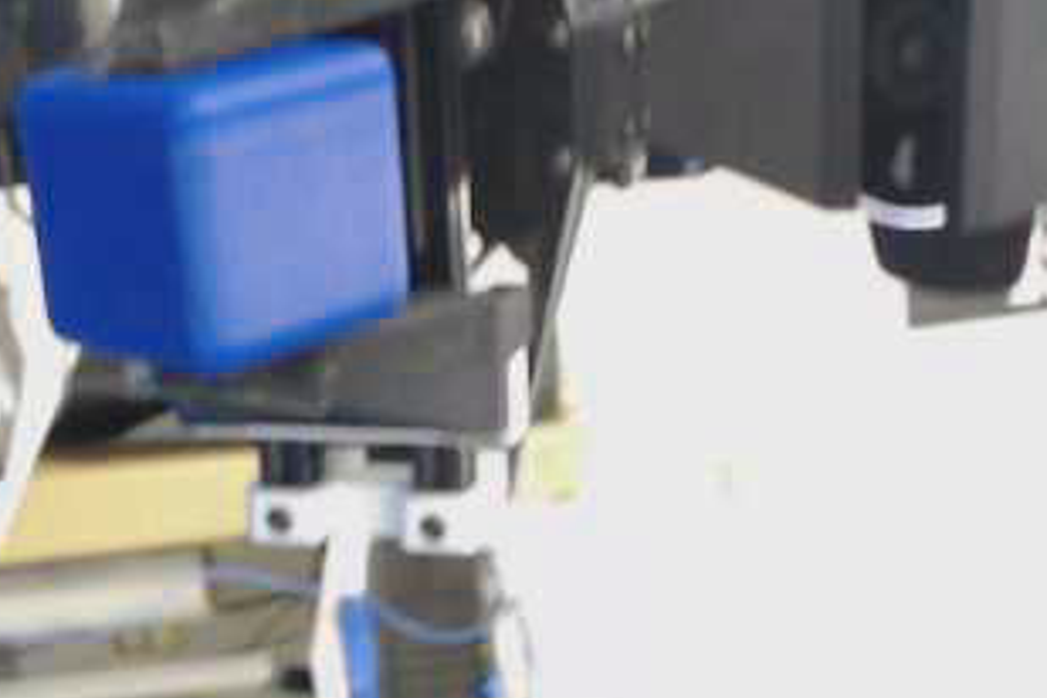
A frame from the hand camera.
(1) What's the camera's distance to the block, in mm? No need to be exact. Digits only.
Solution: 293
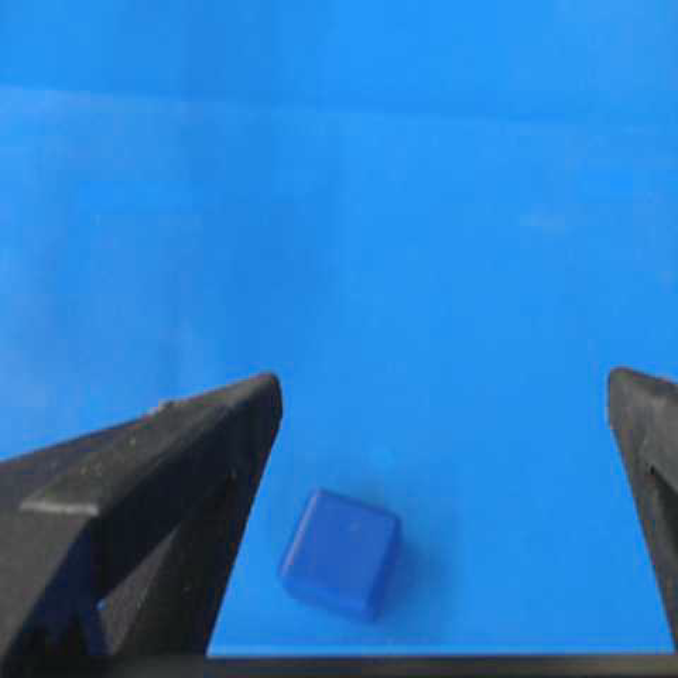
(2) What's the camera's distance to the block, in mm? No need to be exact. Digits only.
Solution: 371
